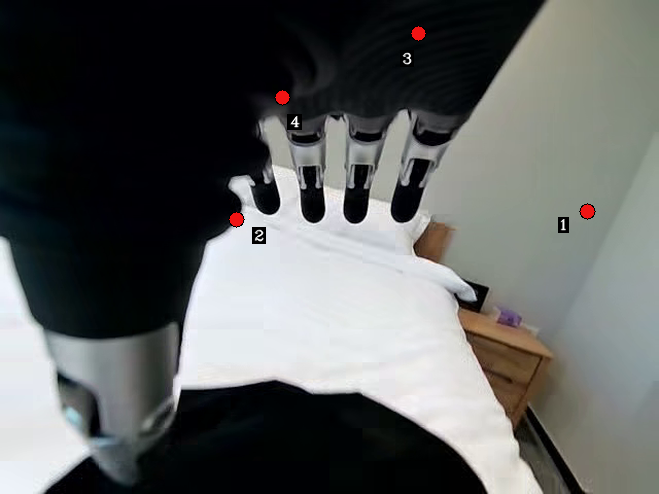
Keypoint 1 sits 1036 mm from the camera.
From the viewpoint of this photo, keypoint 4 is 62 mm away.
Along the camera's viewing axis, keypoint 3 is 62 mm out.
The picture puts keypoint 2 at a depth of 72 mm.
